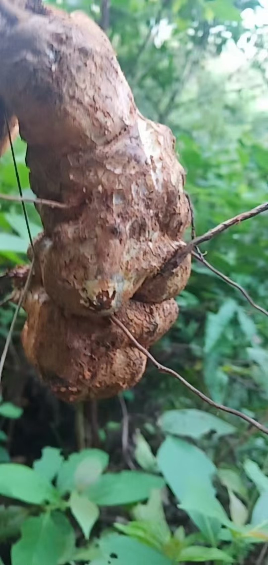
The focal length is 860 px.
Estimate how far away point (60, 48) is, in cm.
66.4
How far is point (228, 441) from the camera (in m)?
1.093
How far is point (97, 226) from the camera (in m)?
0.676
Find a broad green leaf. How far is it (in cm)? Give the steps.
Pixel: (185, 477)
Edges: (171, 437), (216, 541)
Span in pixels = sqrt((216 - 171)**2 + (541 - 437)**2) = 113 px
Actual span ~ 11.0 cm
Depth = focal length * actual span / span in pixels = 860 * 11.0 / 113 = 83.7 cm
